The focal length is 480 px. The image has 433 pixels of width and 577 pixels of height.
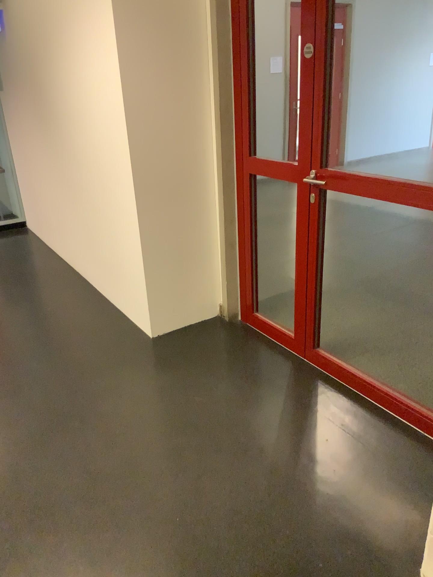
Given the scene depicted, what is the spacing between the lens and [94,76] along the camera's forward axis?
9.04 feet

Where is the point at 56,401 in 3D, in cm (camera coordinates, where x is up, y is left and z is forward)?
(-62, 83, 251)

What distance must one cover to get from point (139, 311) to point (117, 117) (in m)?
1.20

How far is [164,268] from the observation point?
2.99 m

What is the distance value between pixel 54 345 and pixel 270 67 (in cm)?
219

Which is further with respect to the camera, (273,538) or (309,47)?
(309,47)

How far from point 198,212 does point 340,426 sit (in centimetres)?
151

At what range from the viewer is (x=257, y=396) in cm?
247

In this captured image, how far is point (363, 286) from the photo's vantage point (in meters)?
3.69

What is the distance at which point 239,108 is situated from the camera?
2688 mm

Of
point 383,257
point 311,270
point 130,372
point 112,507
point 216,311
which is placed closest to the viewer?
point 112,507

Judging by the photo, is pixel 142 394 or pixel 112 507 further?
pixel 142 394

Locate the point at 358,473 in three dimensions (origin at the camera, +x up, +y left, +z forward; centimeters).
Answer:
(-78, -59, 197)

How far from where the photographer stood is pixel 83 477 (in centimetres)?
201

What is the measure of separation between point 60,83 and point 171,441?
100 inches

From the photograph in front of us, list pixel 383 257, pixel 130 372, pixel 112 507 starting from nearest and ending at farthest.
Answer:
pixel 112 507
pixel 130 372
pixel 383 257

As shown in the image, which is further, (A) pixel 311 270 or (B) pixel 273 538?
(A) pixel 311 270

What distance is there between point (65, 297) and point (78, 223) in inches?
23.6

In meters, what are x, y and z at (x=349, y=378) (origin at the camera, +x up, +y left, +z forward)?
(-0.50, -0.70, 2.50)

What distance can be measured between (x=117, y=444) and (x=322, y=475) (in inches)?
36.1

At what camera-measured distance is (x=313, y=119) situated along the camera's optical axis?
226cm

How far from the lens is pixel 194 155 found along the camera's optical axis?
9.40 feet

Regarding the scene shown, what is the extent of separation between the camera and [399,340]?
2.91 meters
